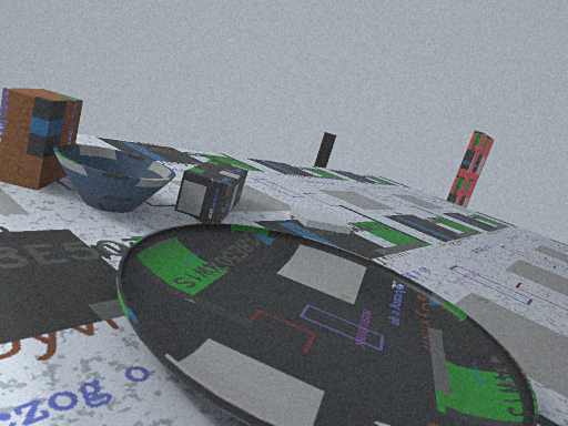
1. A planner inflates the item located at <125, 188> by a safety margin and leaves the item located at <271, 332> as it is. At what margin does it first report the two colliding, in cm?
4.4 centimetres.
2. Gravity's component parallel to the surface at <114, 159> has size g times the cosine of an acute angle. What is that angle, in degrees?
34 deg.
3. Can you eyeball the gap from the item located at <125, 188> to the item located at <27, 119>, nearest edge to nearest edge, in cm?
0.5 centimetres.
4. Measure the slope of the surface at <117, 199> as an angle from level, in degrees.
53 deg.
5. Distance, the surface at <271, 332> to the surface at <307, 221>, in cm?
24.5 centimetres.
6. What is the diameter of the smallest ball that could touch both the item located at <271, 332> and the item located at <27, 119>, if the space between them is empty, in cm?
12.0 centimetres.
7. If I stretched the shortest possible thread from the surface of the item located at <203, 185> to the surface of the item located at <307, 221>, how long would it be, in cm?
6.1 centimetres.
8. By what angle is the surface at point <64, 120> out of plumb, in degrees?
0 deg.
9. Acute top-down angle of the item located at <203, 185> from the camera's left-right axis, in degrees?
86 deg.
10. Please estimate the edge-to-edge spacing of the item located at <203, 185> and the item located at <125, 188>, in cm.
1.0 centimetres.
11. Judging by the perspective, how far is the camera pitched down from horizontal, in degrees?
13 deg.
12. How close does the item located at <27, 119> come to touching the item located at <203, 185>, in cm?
9.9 centimetres.
